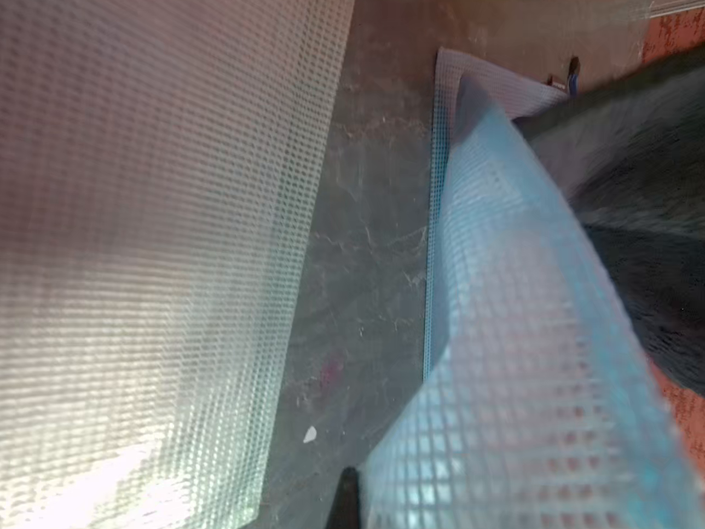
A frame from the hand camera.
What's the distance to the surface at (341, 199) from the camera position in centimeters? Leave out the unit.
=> 18.4
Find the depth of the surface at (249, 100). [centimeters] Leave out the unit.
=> 14.2
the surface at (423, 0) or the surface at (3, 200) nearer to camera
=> surface at (3, 200)
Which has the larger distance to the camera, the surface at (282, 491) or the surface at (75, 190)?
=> surface at (282, 491)
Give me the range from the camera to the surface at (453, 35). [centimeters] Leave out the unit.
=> 22.8
